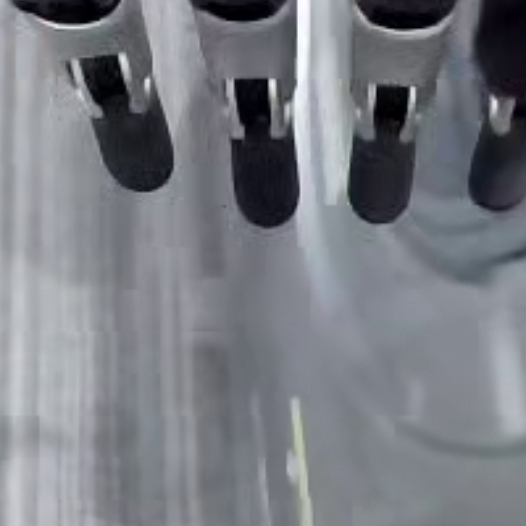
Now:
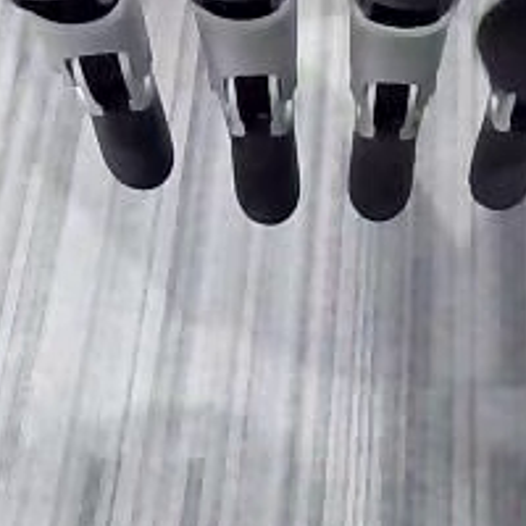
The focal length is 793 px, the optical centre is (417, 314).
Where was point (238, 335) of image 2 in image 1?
out of view
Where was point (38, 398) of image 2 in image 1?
out of view
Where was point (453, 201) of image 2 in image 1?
hidden
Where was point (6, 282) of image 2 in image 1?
out of view
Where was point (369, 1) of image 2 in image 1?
on the gripper
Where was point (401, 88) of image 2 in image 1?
on the gripper
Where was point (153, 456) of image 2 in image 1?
out of view
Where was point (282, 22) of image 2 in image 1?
on the gripper
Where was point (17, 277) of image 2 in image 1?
out of view
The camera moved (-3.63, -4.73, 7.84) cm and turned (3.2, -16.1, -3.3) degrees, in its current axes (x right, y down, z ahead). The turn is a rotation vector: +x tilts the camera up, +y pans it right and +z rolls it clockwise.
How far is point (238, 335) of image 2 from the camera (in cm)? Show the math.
Same point in image 1: out of view, so can't triangulate
Estimated depth ≈ 60.2 cm
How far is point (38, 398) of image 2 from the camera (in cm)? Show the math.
Same point in image 1: out of view, so can't triangulate
Estimated depth ≈ 57.5 cm
